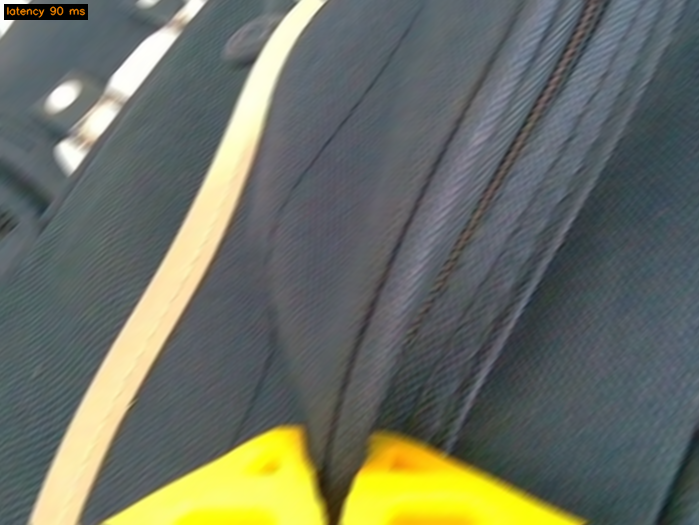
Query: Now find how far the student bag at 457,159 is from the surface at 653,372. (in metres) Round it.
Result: around 0.04 metres
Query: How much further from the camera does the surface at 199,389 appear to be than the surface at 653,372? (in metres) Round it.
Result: around 0.04 metres
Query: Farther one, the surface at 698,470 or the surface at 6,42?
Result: the surface at 6,42
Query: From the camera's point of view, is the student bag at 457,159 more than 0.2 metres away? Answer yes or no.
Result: no
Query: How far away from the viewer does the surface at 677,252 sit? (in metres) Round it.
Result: around 0.09 metres
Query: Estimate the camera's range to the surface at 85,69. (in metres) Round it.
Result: around 0.31 metres
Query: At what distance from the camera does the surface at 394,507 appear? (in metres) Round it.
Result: around 0.07 metres
